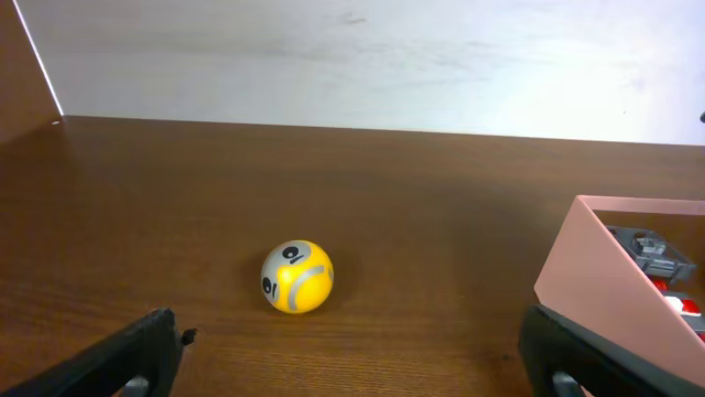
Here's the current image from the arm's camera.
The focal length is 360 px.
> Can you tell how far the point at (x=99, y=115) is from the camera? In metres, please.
0.638 metres or so.
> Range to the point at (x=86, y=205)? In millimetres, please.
It's 416 millimetres away.
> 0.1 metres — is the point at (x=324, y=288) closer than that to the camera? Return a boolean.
False
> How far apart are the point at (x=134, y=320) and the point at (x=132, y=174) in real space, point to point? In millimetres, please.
Around 258 millimetres, point to point.
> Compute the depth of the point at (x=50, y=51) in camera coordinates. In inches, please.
23.1 inches or so.
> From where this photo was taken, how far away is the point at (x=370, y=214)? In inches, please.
It's roughly 16.4 inches from the lens.
